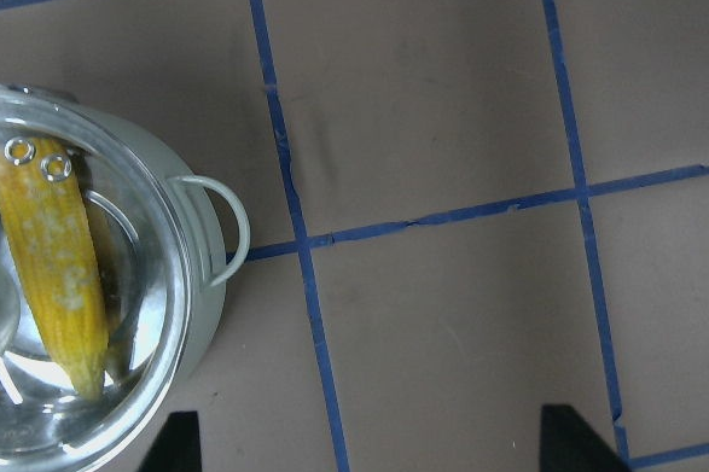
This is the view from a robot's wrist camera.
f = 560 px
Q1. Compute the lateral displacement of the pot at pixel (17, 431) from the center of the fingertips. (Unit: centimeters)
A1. left: 21

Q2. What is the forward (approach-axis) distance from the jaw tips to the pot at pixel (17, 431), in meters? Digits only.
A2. 0.20

